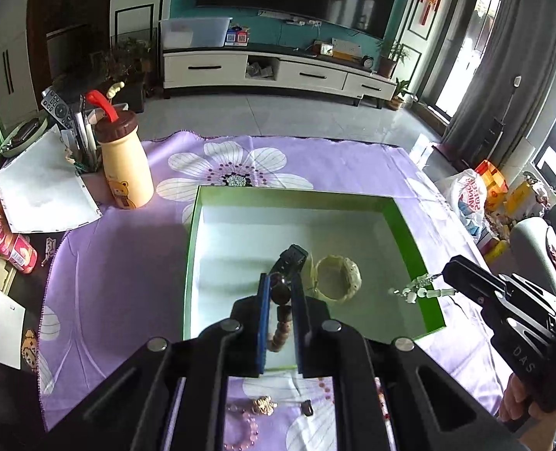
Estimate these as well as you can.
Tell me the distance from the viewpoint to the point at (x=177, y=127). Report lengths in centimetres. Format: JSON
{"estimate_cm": 125.7}
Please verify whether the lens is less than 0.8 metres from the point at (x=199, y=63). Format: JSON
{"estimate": false}
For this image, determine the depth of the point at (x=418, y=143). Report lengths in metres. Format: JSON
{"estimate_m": 1.804}
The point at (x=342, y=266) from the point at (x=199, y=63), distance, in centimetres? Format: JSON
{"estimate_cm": 167.6}
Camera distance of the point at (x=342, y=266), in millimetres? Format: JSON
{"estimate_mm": 295}
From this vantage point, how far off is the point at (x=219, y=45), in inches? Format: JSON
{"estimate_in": 49.9}
